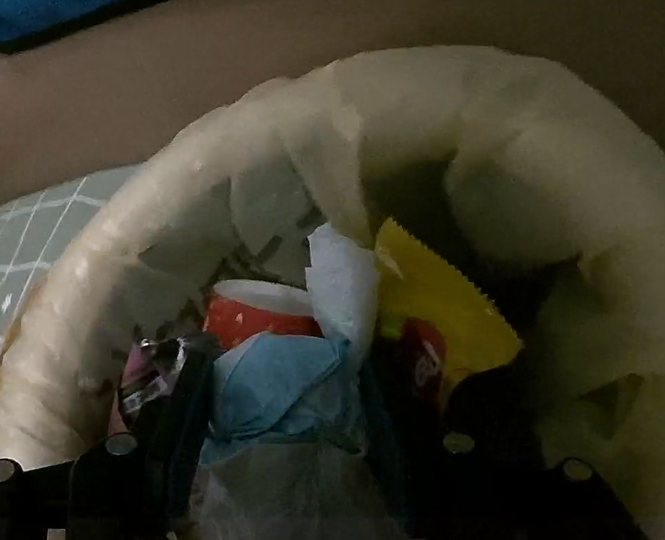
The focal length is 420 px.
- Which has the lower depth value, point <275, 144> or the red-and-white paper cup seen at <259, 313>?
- The red-and-white paper cup seen at <259, 313>.
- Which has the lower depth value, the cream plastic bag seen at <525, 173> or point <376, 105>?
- The cream plastic bag seen at <525, 173>.
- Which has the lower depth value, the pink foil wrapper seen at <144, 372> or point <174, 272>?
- The pink foil wrapper seen at <144, 372>.
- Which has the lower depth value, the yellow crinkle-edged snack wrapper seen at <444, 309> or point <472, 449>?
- Point <472, 449>.
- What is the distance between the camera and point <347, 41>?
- 15cm.
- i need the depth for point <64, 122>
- 20cm.
